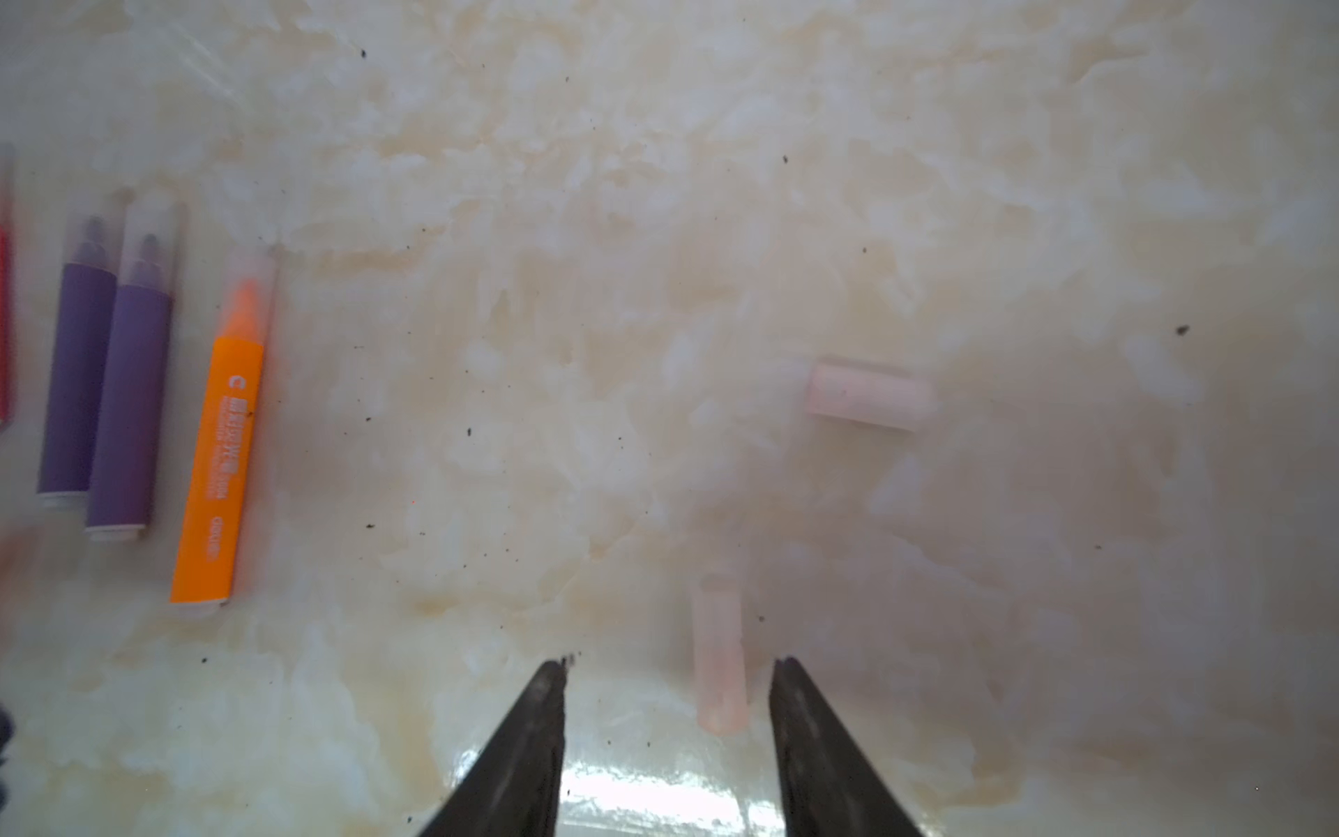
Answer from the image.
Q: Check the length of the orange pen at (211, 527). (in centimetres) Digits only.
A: 13.4
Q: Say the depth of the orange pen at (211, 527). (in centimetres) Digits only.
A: 17.1
